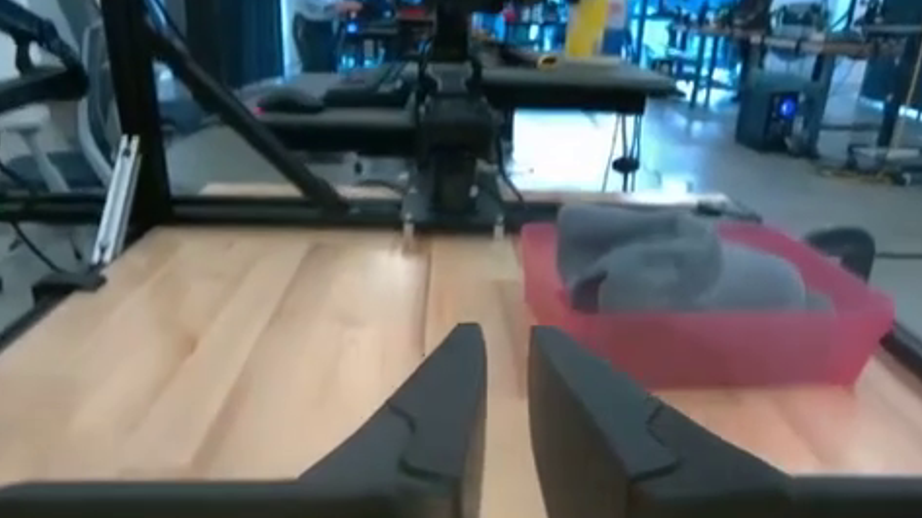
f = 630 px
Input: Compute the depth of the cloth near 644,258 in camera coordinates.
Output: 44.4 cm.
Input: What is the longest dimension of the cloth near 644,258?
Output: 18.4 cm.
